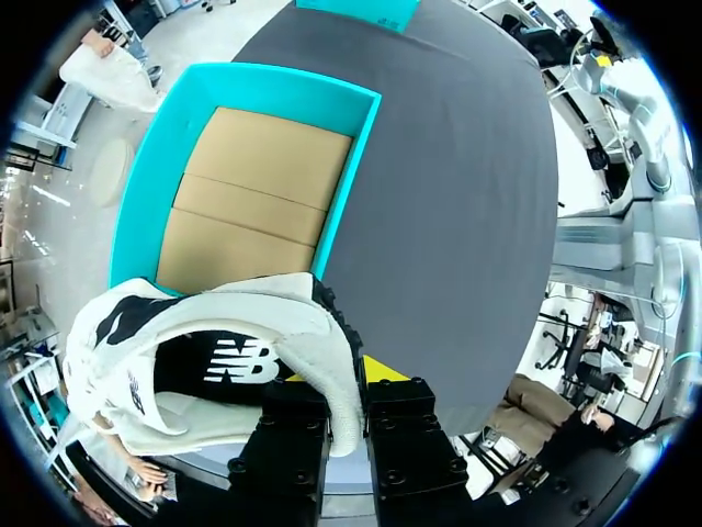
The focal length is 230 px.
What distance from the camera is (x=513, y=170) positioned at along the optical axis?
448mm

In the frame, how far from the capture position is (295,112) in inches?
12.38

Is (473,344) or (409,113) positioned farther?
(473,344)

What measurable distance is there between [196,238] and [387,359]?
41.8 cm

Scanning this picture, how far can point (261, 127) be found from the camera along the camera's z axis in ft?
1.10

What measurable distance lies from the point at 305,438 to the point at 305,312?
0.06 metres

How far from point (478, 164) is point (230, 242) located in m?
0.53

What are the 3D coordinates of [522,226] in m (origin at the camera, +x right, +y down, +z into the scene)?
(0.446, -0.109, 0.467)

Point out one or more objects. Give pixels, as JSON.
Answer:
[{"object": "shoe", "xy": [218, 351]}]

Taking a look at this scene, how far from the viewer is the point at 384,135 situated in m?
0.38

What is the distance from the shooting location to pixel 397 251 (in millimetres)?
408

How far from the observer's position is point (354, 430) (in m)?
0.08

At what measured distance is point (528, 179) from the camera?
1.512ft

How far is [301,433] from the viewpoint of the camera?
0.06 m

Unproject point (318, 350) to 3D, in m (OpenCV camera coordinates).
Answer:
(-0.012, 0.033, 0.090)

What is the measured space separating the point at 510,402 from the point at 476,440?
1.08 metres

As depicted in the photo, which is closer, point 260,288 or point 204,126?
point 260,288

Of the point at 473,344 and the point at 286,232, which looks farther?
the point at 473,344
